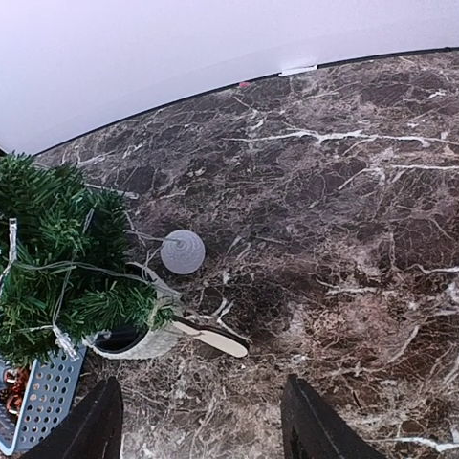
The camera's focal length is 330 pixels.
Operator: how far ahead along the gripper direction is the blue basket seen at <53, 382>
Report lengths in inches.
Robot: Approximately 6.6 in
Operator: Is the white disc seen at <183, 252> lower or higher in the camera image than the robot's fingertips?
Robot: Higher
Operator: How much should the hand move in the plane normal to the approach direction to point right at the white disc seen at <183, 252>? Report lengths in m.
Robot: Left by 0.020 m and down by 0.086 m
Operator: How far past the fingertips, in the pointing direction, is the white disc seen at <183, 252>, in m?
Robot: Approximately 0.244 m
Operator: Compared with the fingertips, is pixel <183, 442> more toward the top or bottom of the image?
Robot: Bottom
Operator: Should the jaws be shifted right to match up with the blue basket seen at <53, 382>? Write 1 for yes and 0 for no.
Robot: 0
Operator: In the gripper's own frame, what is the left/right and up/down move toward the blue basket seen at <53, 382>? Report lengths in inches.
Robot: Left by 7.2 in and down by 9.0 in
